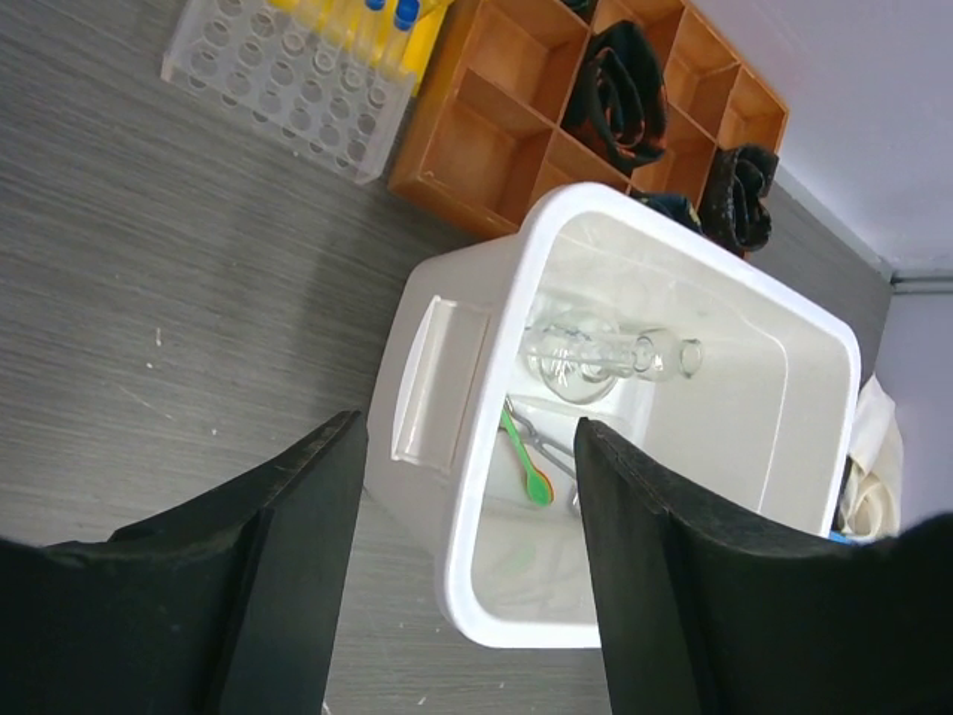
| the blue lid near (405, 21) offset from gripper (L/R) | 4.0 cm left |
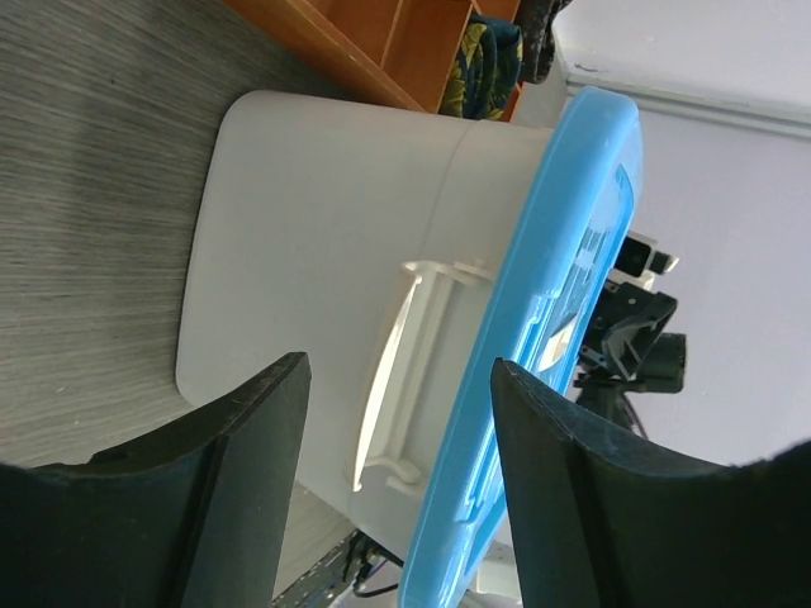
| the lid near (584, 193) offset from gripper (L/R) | 5.8 cm right |
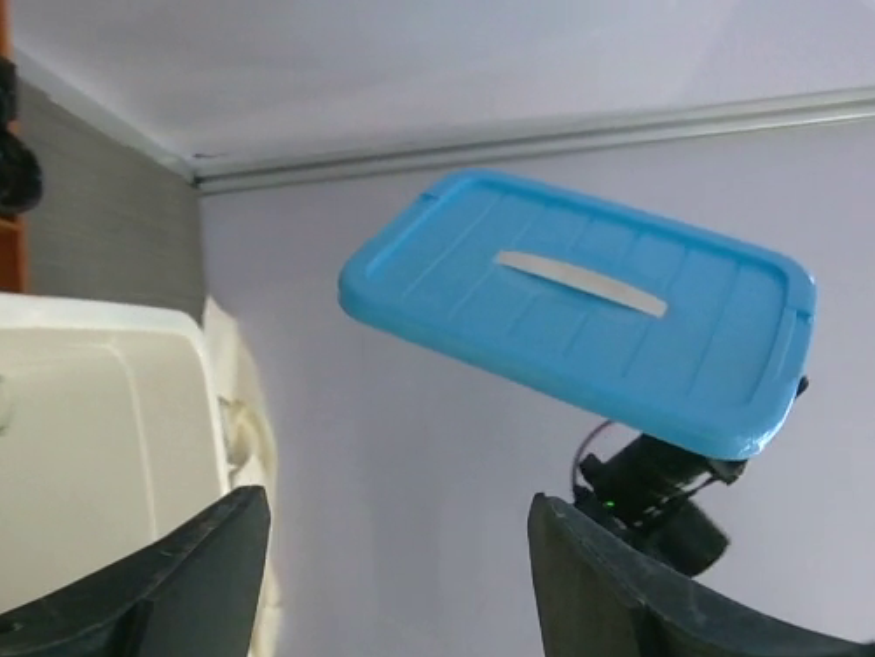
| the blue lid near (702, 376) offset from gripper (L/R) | 20.1 cm right |
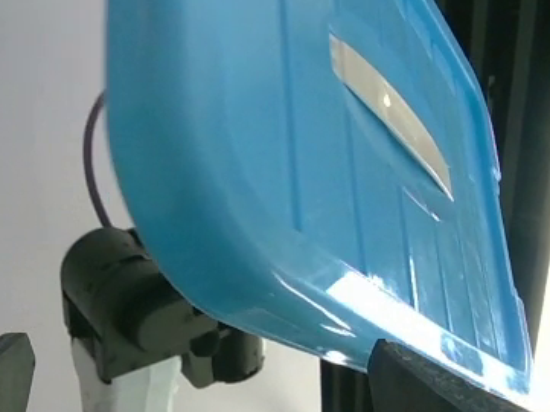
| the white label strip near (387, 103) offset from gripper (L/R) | 8.8 cm right |
